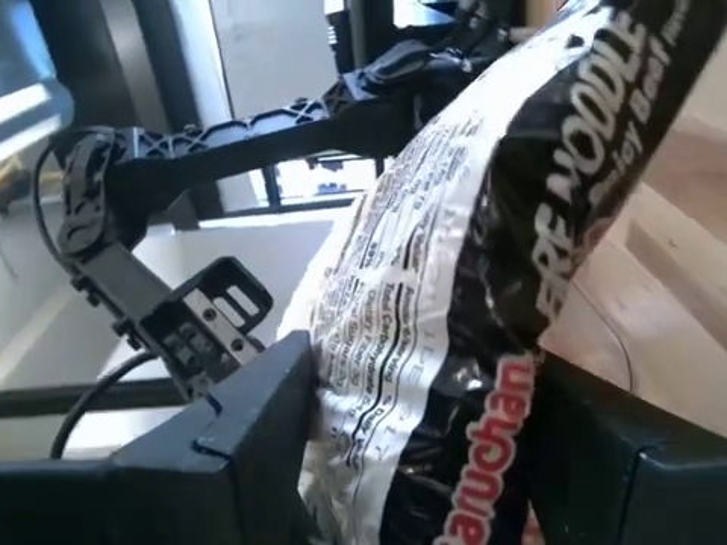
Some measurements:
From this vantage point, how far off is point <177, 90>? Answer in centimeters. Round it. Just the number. 297
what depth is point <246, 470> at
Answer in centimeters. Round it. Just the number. 6
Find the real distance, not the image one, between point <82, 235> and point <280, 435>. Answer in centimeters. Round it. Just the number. 37
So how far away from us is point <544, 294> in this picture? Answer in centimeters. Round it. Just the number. 8
